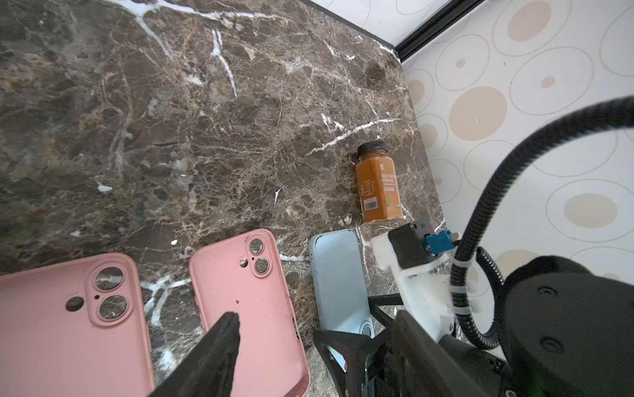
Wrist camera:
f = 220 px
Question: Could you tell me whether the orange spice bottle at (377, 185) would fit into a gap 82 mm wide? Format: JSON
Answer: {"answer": true}

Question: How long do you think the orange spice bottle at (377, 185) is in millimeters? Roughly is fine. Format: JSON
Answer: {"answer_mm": 104}

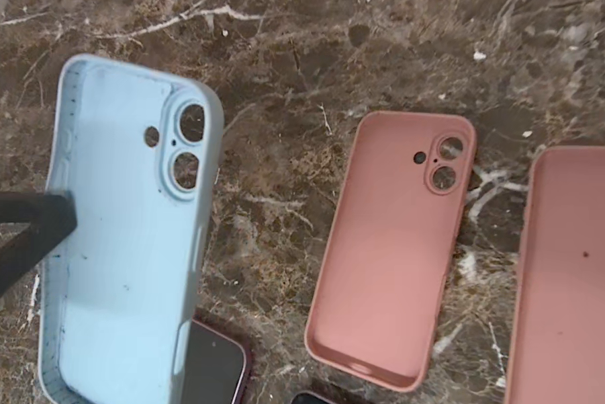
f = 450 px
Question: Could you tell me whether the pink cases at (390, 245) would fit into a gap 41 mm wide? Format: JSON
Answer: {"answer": false}

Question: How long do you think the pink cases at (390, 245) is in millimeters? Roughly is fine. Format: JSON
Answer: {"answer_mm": 154}

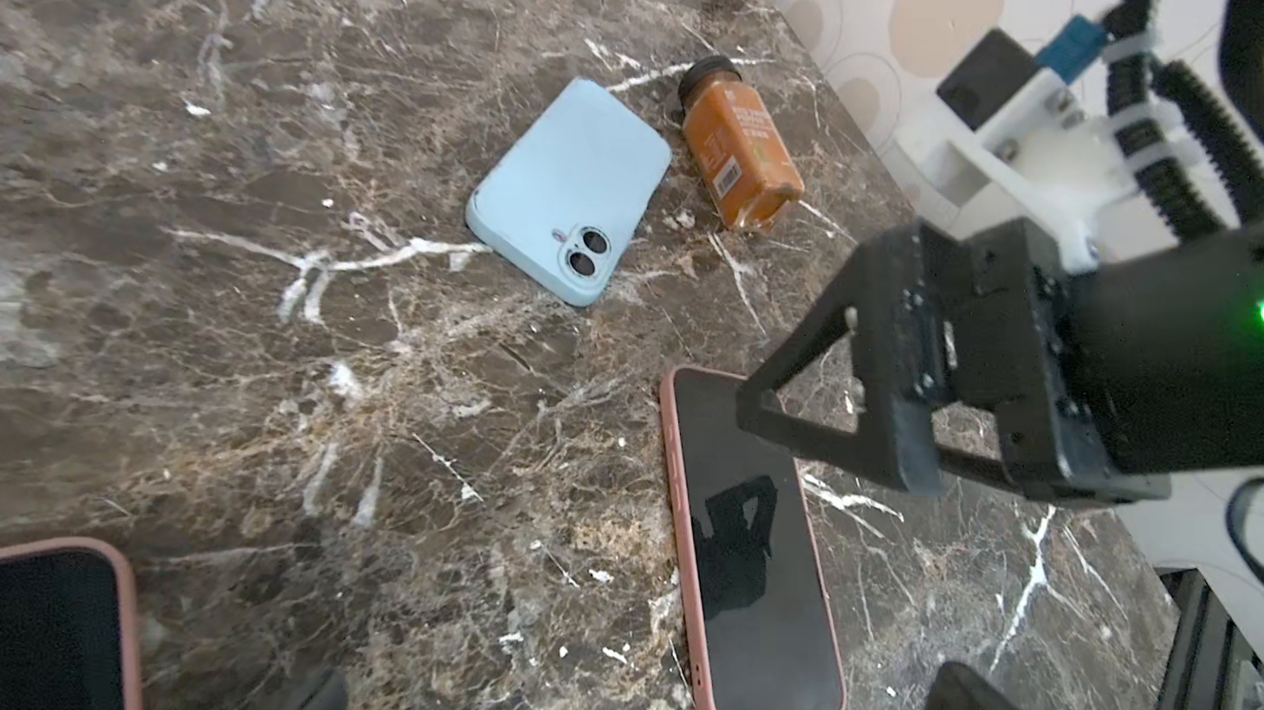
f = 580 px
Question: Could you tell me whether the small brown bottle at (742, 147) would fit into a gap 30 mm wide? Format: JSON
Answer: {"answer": false}

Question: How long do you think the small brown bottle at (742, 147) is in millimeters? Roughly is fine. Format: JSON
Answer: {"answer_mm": 96}

